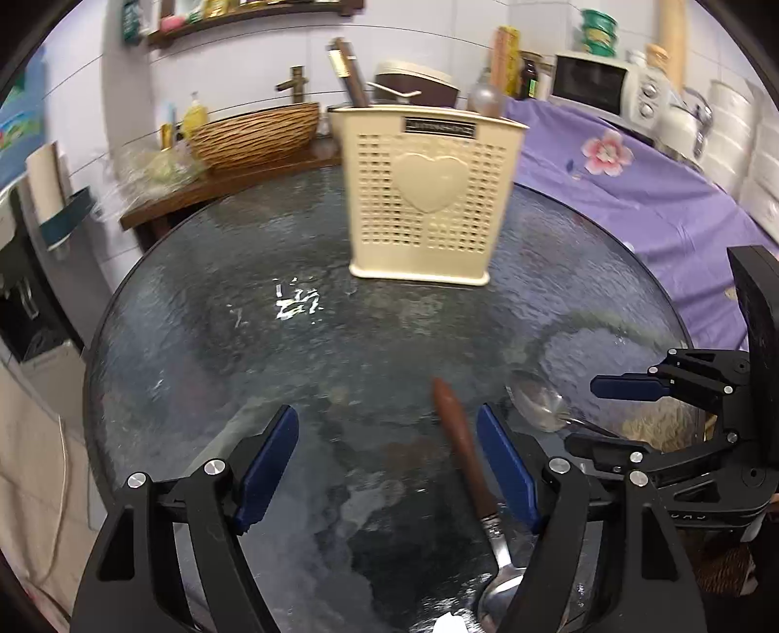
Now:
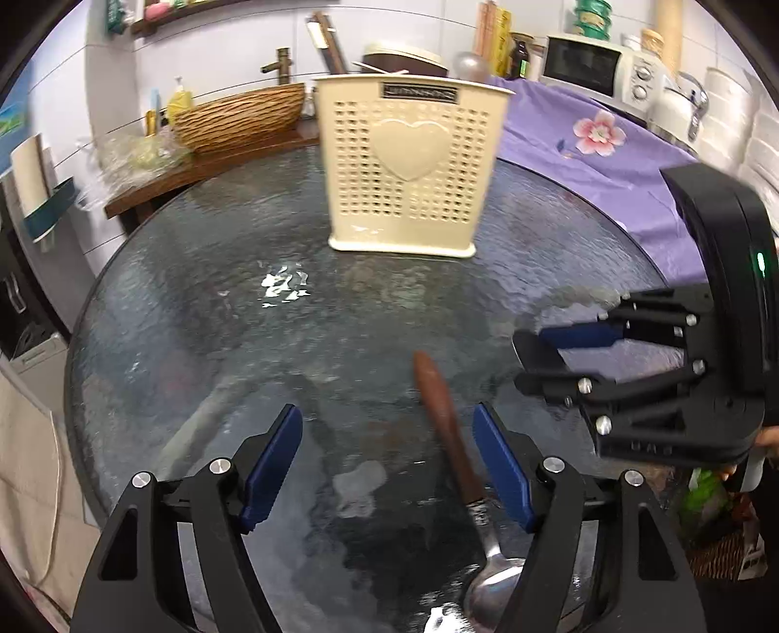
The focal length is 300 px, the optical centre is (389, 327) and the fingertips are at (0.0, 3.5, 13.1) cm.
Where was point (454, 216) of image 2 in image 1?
[470, 246]
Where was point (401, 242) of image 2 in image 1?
[420, 270]
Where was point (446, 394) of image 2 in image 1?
[463, 417]
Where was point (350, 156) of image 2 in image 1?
[372, 187]
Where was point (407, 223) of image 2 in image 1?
[425, 253]
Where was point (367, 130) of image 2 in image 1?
[389, 163]
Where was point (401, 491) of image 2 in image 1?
[419, 506]
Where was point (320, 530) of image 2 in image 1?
[342, 543]
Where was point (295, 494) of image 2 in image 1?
[320, 509]
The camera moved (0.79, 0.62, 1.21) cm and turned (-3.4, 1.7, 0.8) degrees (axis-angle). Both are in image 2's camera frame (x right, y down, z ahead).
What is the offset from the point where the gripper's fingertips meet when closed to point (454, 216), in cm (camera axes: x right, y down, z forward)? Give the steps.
In image 1: (470, 246)
Lens distortion: too large to triangulate
Depth by eye ≈ 23.4 cm
Right of the camera ≈ 5.5 cm
Down from the camera ≈ -9.3 cm
From the fingertips = (right, down, depth) - fingertips = (5.5, -9.3, 23.4) - (0.0, 3.5, 13.1) = (5.5, -12.8, 10.3) cm
Between the fingers? no
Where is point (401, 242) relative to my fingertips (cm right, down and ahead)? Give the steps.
In image 1: (420, 270)
Lens distortion: small
With the camera's turn undone = (420, 270) rotated by (3.4, -1.7, -0.8) degrees = (410, 251)
Parallax in x = 410 - 401 = 9 px, too small to triangulate
Depth by eye ≈ 25.8 cm
Right of the camera ≈ 1.1 cm
Down from the camera ≈ -7.6 cm
From the fingertips = (right, down, depth) - fingertips = (1.1, -7.6, 25.8) - (0.0, 3.5, 13.1) = (1.1, -11.1, 12.7) cm
Between the fingers? no
